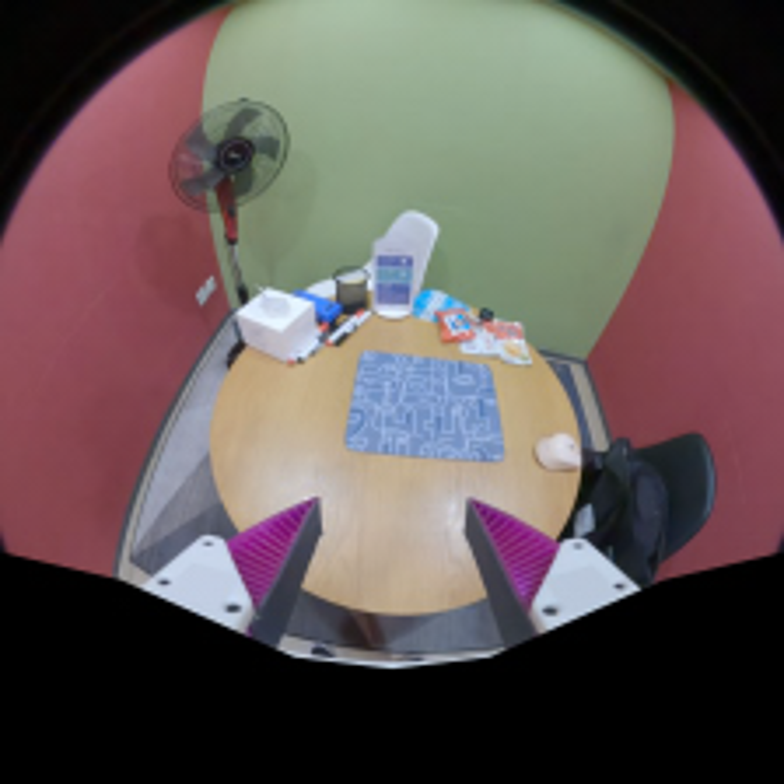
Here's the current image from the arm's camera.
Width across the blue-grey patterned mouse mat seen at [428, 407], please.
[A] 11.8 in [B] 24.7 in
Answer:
[A]
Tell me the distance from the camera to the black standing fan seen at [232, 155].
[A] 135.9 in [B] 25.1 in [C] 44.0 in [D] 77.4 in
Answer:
[B]
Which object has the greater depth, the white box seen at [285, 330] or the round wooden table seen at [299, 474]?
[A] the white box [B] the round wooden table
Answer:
[A]
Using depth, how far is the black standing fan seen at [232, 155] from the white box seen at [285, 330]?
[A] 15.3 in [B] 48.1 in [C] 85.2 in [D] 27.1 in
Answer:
[D]
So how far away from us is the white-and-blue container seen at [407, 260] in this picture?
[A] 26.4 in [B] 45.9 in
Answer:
[A]
